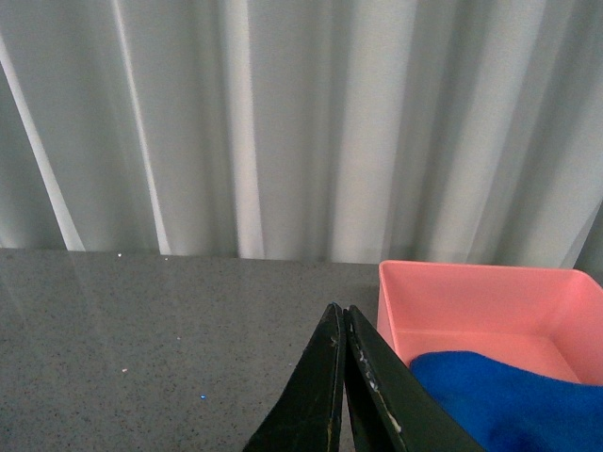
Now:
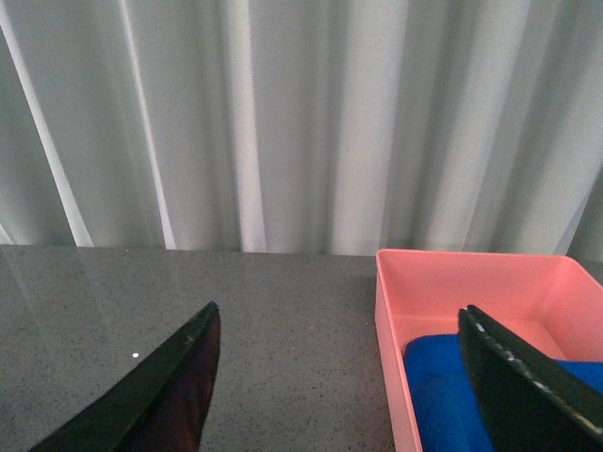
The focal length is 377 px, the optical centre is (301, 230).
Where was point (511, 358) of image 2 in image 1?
on the gripper
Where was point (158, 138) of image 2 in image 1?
[152, 140]
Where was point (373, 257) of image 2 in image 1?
[375, 266]
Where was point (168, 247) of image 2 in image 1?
[162, 252]
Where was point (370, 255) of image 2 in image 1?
[372, 263]
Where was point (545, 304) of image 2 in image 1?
[555, 319]
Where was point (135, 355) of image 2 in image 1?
[124, 370]
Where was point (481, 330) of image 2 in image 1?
on the gripper
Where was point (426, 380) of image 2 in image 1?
hidden
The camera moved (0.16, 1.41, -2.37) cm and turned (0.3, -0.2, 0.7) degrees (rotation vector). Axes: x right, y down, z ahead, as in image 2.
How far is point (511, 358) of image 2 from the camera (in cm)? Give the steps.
In image 1: it moves with the camera, so can't triangulate
Estimated depth ≈ 7.7 cm
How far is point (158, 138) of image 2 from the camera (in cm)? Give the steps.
In image 1: (152, 140)
Lens distortion: small
Corrected for the turn = (152, 140) rotated by (-0.3, 0.2, -0.7) degrees = (153, 144)
Shift in y = 144 − 138 = 6 px, too small to triangulate
Estimated depth ≈ 55.3 cm
